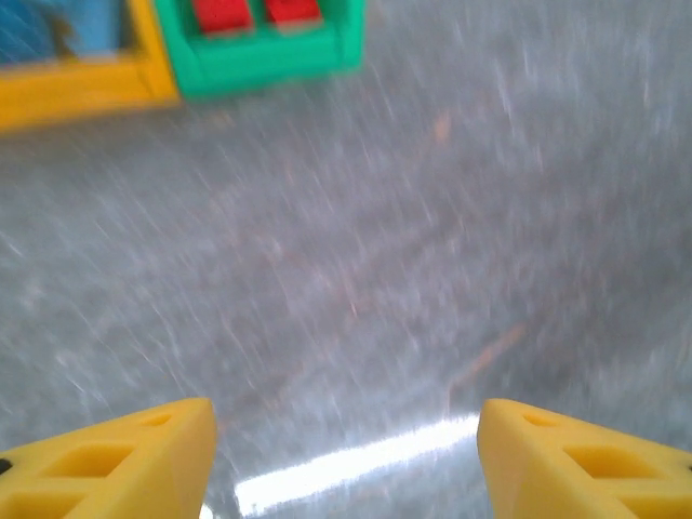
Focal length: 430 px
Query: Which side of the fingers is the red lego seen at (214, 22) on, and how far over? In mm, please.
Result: left: 84 millimeters
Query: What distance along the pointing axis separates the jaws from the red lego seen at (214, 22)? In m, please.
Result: approximately 0.232 meters
